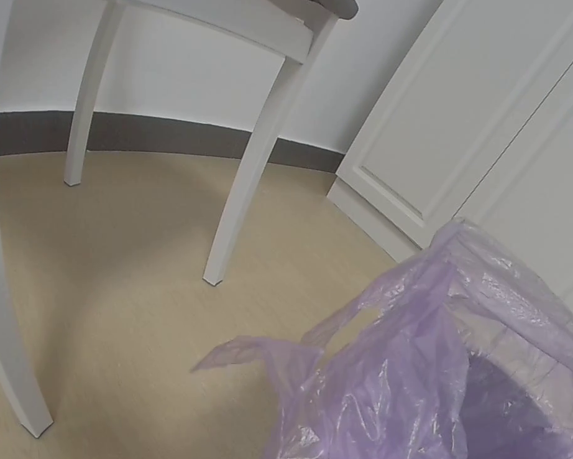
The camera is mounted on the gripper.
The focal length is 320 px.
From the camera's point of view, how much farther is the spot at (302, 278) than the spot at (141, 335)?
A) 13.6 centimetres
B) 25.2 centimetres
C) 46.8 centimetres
B) 25.2 centimetres
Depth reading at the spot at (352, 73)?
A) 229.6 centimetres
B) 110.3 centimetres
B) 110.3 centimetres
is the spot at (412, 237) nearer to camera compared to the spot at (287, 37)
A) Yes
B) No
B) No
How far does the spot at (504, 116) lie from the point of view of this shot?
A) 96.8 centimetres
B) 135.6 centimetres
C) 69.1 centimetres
C) 69.1 centimetres
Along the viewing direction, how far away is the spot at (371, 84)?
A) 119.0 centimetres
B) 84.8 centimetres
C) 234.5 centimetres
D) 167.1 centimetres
A) 119.0 centimetres
